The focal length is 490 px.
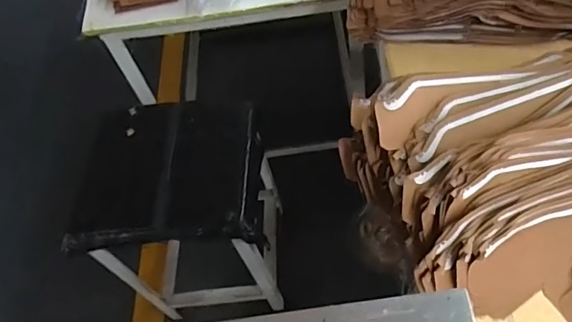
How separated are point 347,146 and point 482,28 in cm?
34.7

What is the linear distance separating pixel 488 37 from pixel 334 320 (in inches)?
23.72

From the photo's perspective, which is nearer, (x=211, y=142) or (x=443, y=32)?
(x=443, y=32)

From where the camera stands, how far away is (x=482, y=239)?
1.944 ft

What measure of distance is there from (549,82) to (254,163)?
23.47 inches

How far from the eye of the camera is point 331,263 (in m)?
1.426

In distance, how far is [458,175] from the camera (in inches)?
23.65

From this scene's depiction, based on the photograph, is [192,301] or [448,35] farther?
[192,301]

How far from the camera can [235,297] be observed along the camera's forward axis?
4.514 ft

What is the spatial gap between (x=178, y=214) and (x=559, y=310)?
27.50 inches

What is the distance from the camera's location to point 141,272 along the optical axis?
160.6 cm

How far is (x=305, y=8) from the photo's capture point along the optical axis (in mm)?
1135

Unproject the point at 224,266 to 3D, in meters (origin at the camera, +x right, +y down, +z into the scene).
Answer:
(-0.166, 0.288, 1.386)

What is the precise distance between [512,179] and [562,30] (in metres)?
0.390

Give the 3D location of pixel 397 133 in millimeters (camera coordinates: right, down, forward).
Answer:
(154, -38, 669)

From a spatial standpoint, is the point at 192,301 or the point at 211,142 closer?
the point at 211,142

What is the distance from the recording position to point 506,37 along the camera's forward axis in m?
0.848

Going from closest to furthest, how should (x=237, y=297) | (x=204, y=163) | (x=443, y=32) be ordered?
(x=443, y=32)
(x=204, y=163)
(x=237, y=297)

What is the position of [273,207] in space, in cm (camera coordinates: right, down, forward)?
(-3.4, 13.3, 143.3)

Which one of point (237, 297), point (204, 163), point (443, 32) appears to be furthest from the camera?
point (237, 297)

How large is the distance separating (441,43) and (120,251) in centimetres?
114.9

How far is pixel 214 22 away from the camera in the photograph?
3.506 ft

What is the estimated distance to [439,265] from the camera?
1.973ft
